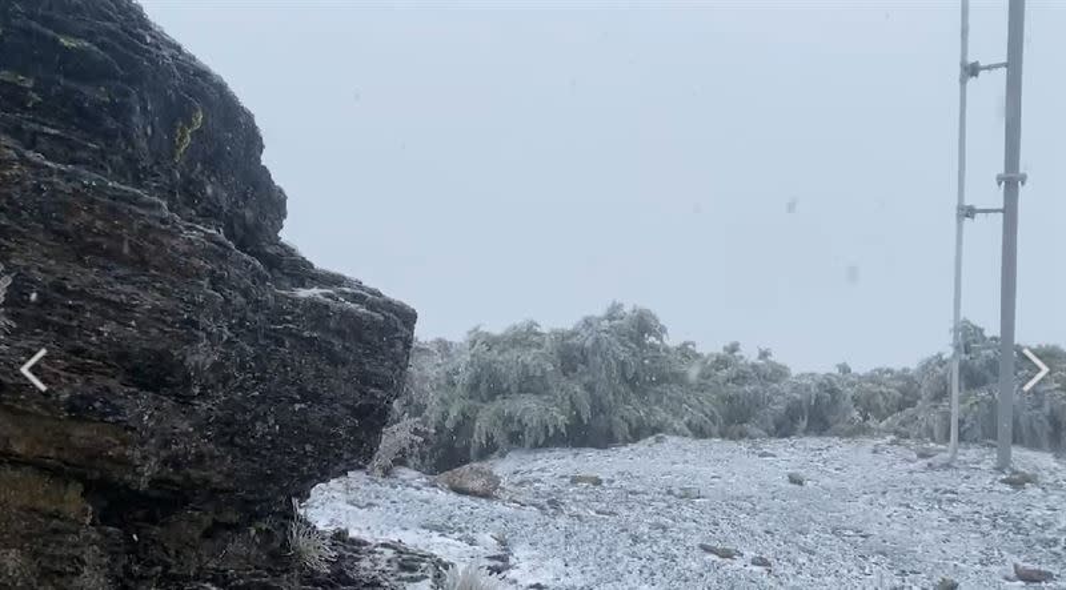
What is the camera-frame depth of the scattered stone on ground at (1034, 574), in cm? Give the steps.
Edges: (1013, 570), (1054, 578)
Physical size across the line of sight ≈ 31.9 cm
Size in pixels = √((1054 − 1013)² + (578 − 570)²) = 42 px
Focal length ≈ 960 px
Depth = focal length × physical size / size in pixels = 960 × 31.9 / 42 = 729.1 cm
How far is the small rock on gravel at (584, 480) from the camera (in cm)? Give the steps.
Edges: (570, 478), (603, 481)
Physical size across the line of sight ≈ 33.4 cm
Size in pixels = √((603 − 570)² + (481 − 478)²) = 33 px
Depth = focal length × physical size / size in pixels = 960 × 33.4 / 33 = 971.6 cm
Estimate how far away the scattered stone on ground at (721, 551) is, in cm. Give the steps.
Edges: (698, 547), (739, 554)
Physical size across the line of sight ≈ 32.4 cm
Size in pixels = √((739 − 698)² + (554 − 547)²) = 42 px
Depth = focal length × physical size / size in pixels = 960 × 32.4 / 42 = 740.6 cm
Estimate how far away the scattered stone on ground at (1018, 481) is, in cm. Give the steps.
Edges: (1000, 479), (1037, 479)
Physical size across the line of sight ≈ 37.6 cm
Size in pixels = 1037 − 1000 = 37 px
Depth = focal length × physical size / size in pixels = 960 × 37.6 / 37 = 975.6 cm
